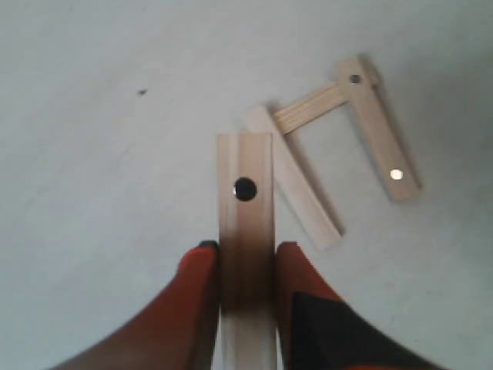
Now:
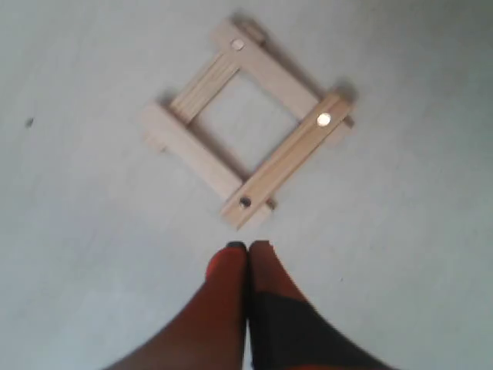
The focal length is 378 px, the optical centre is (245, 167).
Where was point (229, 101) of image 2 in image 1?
[328, 126]
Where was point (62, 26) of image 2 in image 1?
[200, 21]
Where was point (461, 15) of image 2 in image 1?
out of view
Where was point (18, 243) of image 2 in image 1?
[92, 191]
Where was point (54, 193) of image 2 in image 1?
[142, 156]
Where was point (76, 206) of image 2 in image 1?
[158, 174]
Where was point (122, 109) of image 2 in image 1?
[229, 103]
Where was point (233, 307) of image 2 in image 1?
on the gripper
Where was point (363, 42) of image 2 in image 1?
[464, 114]
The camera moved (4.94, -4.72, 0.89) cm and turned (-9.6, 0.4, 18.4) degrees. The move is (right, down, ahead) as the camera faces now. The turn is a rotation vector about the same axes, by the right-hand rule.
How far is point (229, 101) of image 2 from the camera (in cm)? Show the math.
Match in image 1: (328, 126)
Lens distortion: small
Without the rotation = (328, 126) rotated by (9.6, -0.4, -18.4) degrees = (300, 36)
Parallax in x = 300 − 229 = 71 px
Pixels from centre = 300 − 245 = 55 px
Depth = (focal length × move right − pixels from centre × move ahead) / parallax = (378 × 4.94 − 55 × 0.89) / 71 = (1867.32 − 48.95) / 71 = 1818.37 / 71 = 25.6 cm
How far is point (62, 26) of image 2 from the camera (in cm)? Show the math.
Match in image 1: (200, 21)
Lens distortion: small
Without the rotation = (200, 21) rotated by (9.6, -0.4, -18.4) degrees = (136, -32)
Parallax in x = 136 − 62 = 74 px
Pixels from centre = 136 − 245 = -109 px
Depth = (focal length × move right − pixels from centre × move ahead) / parallax = (378 × 4.94 − (-109) × 0.89) / 74 = (1867.32 − (-97.01)) / 74 = 1964.33 / 74 = 26.5 cm
